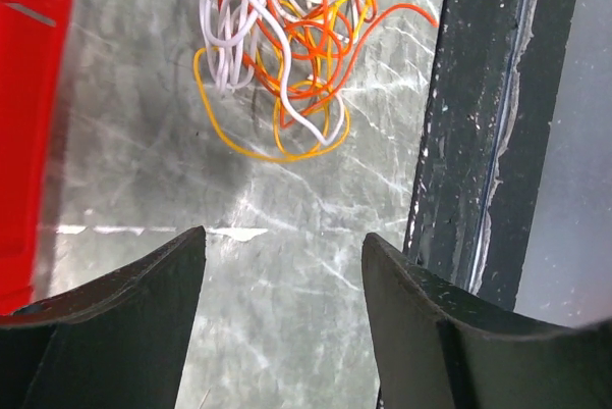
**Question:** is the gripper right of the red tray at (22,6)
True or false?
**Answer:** true

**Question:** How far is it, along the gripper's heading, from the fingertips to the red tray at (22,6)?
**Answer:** approx. 2.1 in

